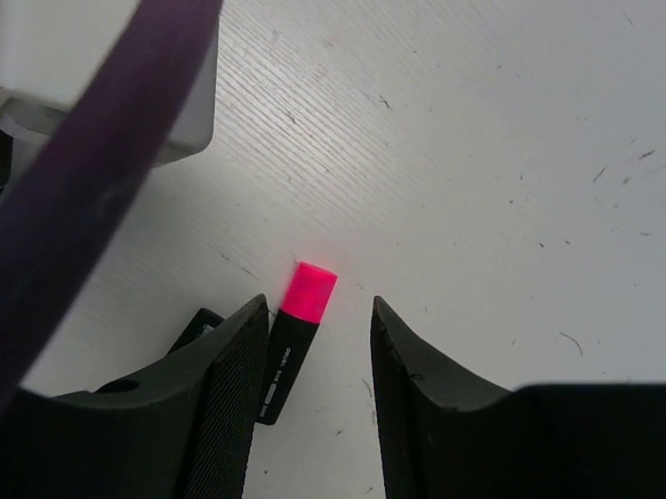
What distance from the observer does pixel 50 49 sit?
0.077 meters

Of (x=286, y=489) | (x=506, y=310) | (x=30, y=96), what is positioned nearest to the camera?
(x=30, y=96)

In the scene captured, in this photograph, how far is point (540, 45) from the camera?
305 mm

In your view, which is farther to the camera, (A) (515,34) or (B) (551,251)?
(B) (551,251)

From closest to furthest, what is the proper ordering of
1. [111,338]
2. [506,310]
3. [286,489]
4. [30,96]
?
[30,96], [111,338], [286,489], [506,310]

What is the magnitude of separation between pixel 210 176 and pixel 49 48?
194 mm

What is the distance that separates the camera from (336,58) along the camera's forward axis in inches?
10.94

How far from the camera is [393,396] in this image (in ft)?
0.287

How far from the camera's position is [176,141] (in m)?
0.100

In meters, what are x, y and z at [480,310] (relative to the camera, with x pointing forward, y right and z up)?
(0.316, 0.105, -0.043)

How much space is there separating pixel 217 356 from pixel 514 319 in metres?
0.279

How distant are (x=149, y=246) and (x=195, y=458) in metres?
0.214

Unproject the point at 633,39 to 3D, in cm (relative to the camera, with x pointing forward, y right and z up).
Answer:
(32.0, 21.7, 15.2)

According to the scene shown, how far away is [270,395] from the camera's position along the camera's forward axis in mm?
278

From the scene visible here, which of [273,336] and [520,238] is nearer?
[273,336]

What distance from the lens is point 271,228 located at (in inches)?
11.03

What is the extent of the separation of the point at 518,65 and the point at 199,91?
271 millimetres

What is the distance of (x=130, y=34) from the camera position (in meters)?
0.086

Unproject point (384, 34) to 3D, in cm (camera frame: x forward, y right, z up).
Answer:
(28.2, 3.2, 13.5)

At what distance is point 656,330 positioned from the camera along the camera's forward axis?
0.352 meters

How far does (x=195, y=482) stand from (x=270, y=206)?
0.216 meters

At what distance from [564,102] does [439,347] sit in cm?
19.5
